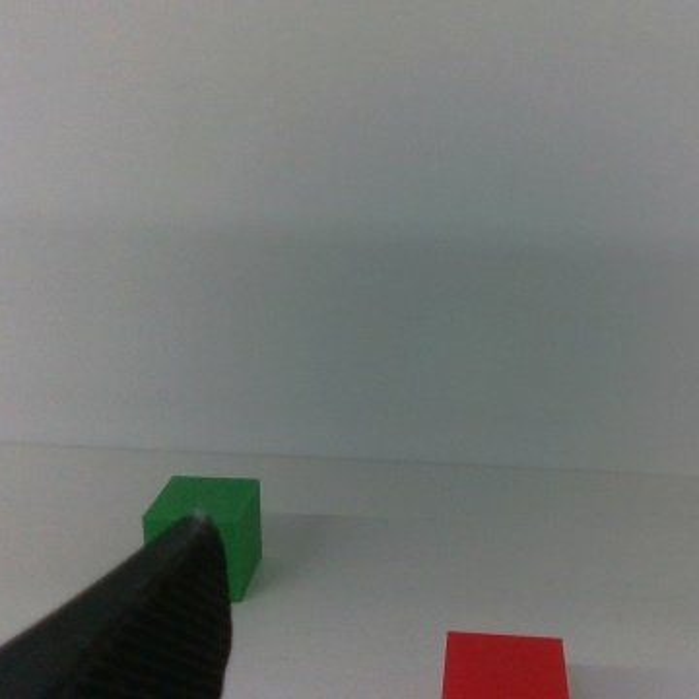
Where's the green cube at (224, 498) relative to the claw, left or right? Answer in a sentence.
Relative to the gripper, the green cube at (224, 498) is on the left.

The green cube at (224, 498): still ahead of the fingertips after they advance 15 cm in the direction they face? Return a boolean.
true

